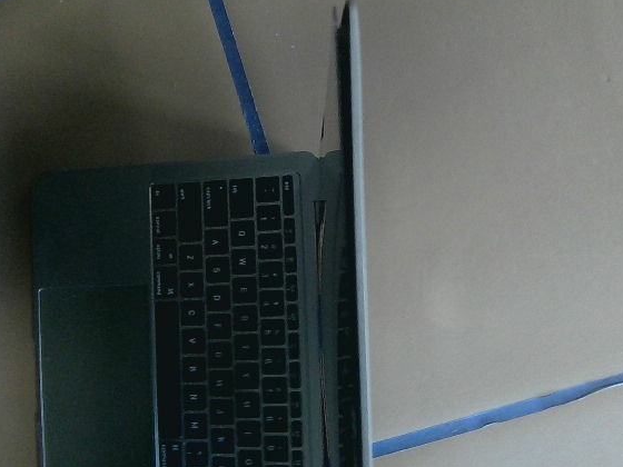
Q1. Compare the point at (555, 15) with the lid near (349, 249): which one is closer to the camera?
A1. The lid near (349, 249) is in front.

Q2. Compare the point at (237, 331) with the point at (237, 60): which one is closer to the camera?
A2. The point at (237, 331) is in front.

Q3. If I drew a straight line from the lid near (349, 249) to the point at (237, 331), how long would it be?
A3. Straight line: 17.8cm.

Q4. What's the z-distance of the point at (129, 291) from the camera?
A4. Roughly 35.6cm from the viewpoint.

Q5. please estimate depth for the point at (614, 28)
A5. Somewhere near 34.6cm.

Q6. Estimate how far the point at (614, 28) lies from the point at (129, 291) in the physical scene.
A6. The distance is about 37.5cm.

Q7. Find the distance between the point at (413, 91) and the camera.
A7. About 35.9cm.

